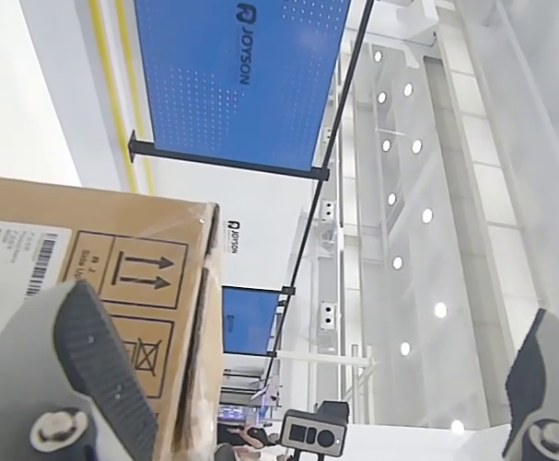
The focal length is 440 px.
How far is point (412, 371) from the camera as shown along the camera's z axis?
21.348 feet

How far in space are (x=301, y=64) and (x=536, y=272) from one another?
4.910 meters

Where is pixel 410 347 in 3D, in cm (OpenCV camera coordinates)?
(208.3, 184.9, 669.6)

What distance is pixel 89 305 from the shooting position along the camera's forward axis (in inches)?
4.04

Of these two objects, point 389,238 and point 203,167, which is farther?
point 389,238

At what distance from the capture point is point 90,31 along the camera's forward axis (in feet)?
6.361

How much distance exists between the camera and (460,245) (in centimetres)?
629.0

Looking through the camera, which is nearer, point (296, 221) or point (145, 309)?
point (145, 309)

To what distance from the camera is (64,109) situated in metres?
1.843

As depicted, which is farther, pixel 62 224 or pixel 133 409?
pixel 62 224

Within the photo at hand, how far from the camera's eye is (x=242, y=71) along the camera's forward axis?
2.226 meters

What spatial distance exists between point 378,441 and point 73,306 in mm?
5537

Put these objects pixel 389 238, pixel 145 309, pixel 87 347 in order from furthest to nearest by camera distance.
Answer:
pixel 389 238
pixel 145 309
pixel 87 347

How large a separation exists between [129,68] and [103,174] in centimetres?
52.2

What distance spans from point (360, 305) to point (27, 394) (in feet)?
24.594

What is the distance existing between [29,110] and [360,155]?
8.280 meters

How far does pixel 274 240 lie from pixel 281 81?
1.178m

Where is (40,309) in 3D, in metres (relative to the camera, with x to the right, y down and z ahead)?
(-0.050, 0.017, 0.094)

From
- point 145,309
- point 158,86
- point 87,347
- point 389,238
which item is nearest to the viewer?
point 87,347

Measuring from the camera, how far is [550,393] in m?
0.085

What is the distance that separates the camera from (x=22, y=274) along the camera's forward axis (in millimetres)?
182

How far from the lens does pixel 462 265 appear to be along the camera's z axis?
6.136 metres

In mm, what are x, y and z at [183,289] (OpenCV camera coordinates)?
(-40, 25, 187)
